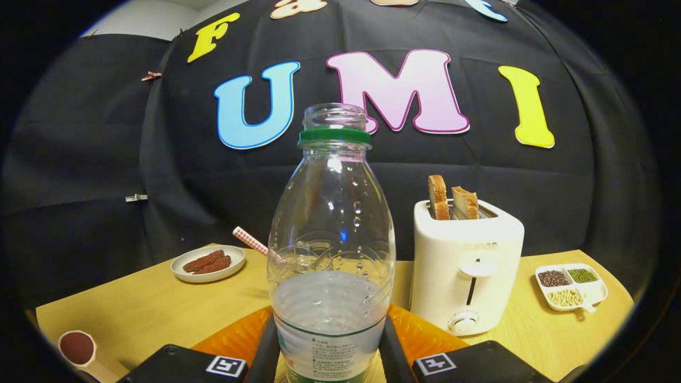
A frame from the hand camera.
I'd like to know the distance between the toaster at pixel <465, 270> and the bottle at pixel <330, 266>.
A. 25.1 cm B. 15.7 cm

B. 15.7 cm

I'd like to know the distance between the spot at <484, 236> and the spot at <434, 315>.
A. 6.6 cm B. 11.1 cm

B. 11.1 cm

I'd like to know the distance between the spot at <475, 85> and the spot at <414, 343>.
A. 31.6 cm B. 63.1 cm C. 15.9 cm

B. 63.1 cm

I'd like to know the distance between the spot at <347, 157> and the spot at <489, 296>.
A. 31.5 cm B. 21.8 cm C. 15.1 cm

B. 21.8 cm

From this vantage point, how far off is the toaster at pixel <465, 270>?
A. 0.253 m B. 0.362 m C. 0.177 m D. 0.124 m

C. 0.177 m

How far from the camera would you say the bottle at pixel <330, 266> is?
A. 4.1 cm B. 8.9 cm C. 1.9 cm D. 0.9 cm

B. 8.9 cm

